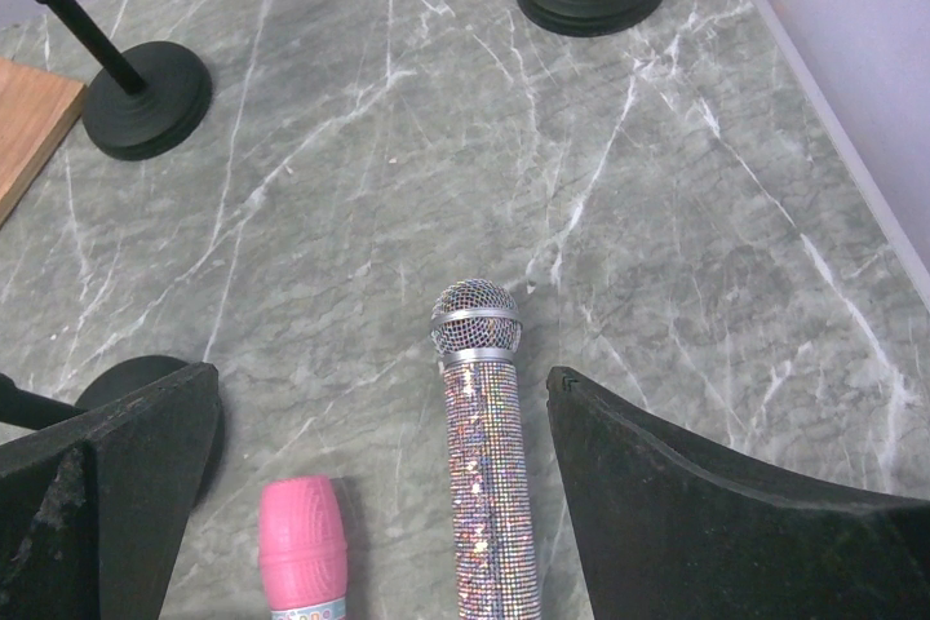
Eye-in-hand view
### If the photo were read like a map with north at the top, which of the glittery microphone at (477, 323) or the pink microphone at (301, 539) would be further south?
the pink microphone

### Which has fewer pixel columns between it and the image's left edge: the glittery microphone at (477, 323) or the pink microphone at (301, 539)?
the pink microphone

### Pulling a blind down over this picture from the top, which disappears first: the pink microphone at (301, 539) or the glittery microphone at (477, 323)?
the glittery microphone

### Which way would a fan aimed from the glittery microphone at (477, 323) at the pink microphone at (301, 539) push the air, right or left as seen by the camera?
left

